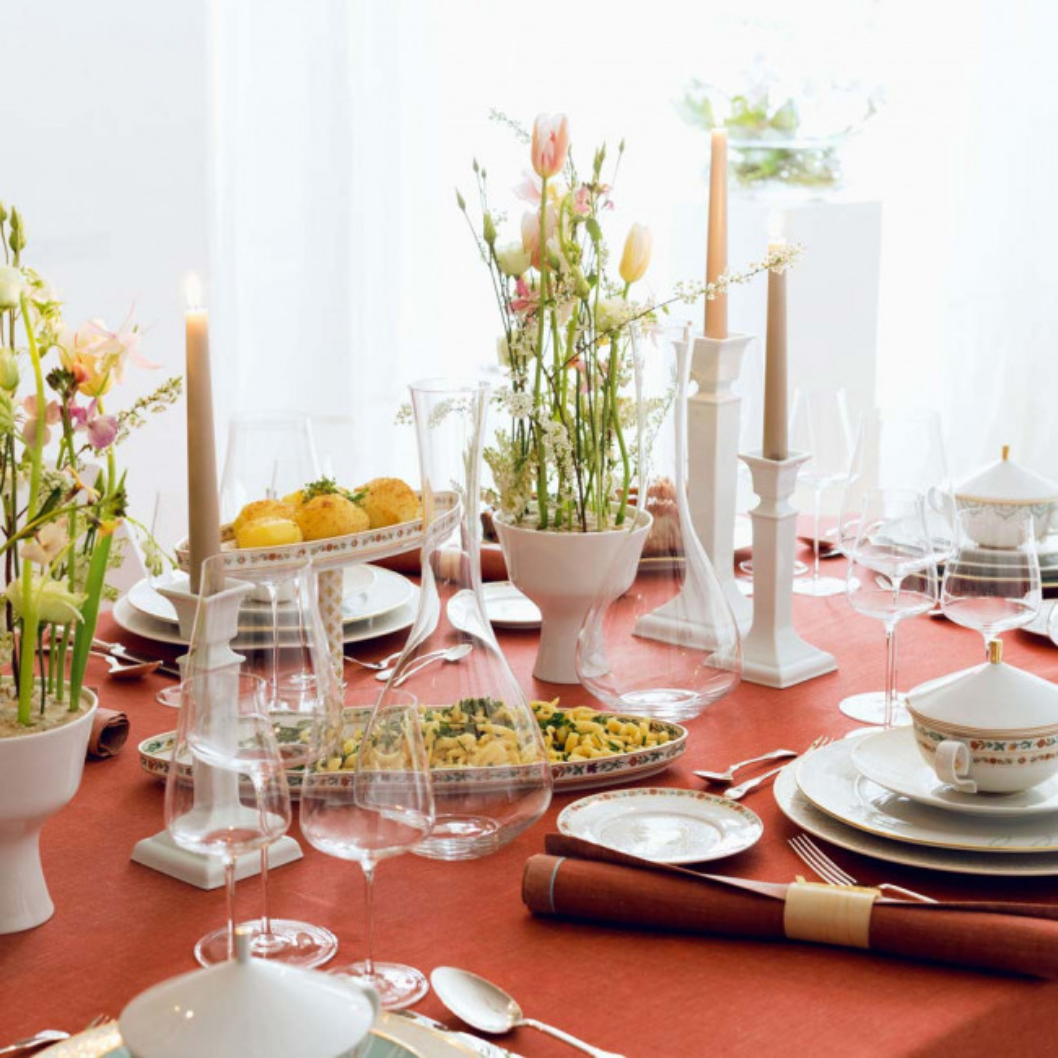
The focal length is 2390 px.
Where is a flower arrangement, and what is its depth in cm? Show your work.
Position in the image: (568, 336)
Edges: (565, 118), (568, 528)
Span in the image = sqrt((568 - 565)^2 + (528 - 118)^2) = 410 px
True span ≈ 31.1 cm
Distance = focal length * true span / span in the image = 2390 * 31.1 / 410 = 181.3 cm
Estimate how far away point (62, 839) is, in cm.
154.9
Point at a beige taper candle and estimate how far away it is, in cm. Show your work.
Position in the image: (201, 443)
Edges: (191, 287), (197, 590)
Span in the image = sqrt((197 - 191)^2 + (590 - 287)^2) = 303 px
True span ≈ 18.3 cm
Distance = focal length * true span / span in the image = 2390 * 18.3 / 303 = 144.3 cm
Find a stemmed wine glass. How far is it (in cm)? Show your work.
Position in the image: (280, 705)
Edges: (271, 562), (300, 966)
Span in the image = sqrt((300 - 271)^2 + (966 - 562)^2) = 405 px
True span ≈ 24.6 cm
Distance = focal length * true span / span in the image = 2390 * 24.6 / 405 = 145.2 cm
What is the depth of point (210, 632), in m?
1.402
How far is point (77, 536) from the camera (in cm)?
143.6
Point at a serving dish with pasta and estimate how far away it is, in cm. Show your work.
Position in the image: (495, 749)
Edges: (139, 749), (686, 744)
Span in the image = sqrt((686 - 139)^2 + (749 - 744)^2) = 547 px
True span ≈ 36.8 cm
Distance = focal length * true span / span in the image = 2390 * 36.8 / 547 = 160.8 cm
